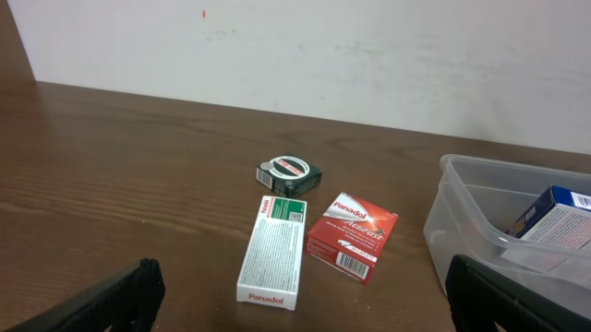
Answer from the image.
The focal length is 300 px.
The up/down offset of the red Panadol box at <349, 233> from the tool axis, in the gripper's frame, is 12 centimetres down.
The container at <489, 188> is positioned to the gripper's right.
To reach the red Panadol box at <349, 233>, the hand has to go right.
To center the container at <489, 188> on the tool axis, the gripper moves 21 centimetres right and 10 centimetres down.
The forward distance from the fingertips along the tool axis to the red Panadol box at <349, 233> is 17 centimetres.
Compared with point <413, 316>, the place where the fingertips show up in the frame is higher.
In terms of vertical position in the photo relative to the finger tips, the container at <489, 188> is further up.
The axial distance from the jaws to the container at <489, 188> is 22 centimetres.
